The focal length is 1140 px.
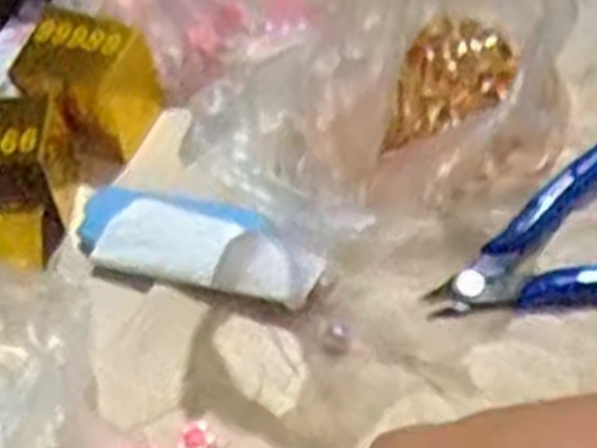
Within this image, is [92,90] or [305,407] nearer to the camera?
[305,407]

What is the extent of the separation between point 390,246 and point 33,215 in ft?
0.447

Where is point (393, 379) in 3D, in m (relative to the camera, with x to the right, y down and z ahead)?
(0.034, 0.055, 0.404)

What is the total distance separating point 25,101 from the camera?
0.466 m

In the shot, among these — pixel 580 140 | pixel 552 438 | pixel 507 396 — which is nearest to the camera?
pixel 552 438

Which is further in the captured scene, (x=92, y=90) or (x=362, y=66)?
(x=92, y=90)

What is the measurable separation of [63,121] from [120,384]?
12.1cm

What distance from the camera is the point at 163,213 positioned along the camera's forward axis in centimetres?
44.8

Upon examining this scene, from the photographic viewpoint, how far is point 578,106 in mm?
471

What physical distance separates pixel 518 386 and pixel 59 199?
0.201 meters

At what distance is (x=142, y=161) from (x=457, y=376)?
0.164 meters

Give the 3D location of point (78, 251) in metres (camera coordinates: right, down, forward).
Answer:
(-0.086, 0.011, 0.457)

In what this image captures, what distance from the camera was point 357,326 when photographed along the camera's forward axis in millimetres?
418

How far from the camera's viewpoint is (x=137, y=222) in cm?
45.3

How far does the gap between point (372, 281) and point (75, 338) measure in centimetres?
11.0

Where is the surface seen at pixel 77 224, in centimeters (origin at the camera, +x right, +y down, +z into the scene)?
(-8.8, 0.0, 46.6)

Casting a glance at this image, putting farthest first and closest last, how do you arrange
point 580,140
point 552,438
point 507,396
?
1. point 580,140
2. point 507,396
3. point 552,438

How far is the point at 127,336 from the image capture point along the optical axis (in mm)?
427

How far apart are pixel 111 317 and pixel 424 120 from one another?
0.149m

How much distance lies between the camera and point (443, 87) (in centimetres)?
48.7

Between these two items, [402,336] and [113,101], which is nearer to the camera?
[402,336]

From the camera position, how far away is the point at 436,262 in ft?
1.399

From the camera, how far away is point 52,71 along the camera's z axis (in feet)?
1.530
